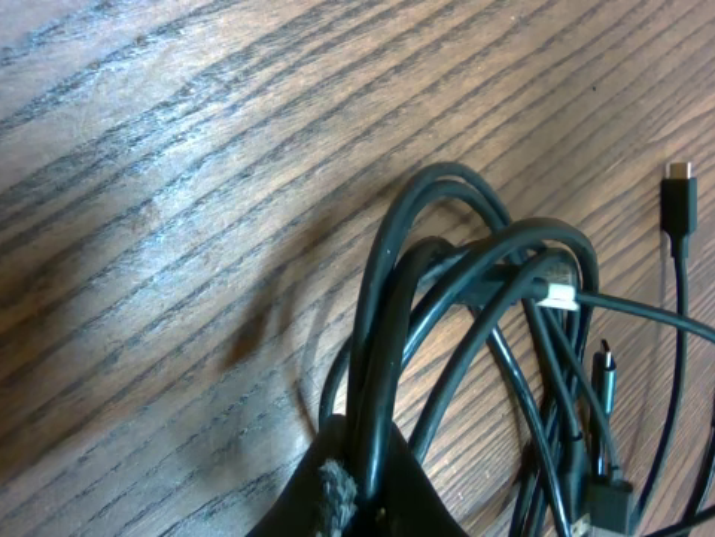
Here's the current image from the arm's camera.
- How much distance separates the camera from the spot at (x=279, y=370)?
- 0.118 m
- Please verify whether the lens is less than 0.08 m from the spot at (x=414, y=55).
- nope
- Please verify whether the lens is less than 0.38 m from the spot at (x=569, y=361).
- yep
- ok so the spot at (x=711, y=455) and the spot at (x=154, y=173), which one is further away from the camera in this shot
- the spot at (x=711, y=455)
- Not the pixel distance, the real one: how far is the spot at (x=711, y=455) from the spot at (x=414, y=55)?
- 0.274 m
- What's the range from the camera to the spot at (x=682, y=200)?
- 0.198 m
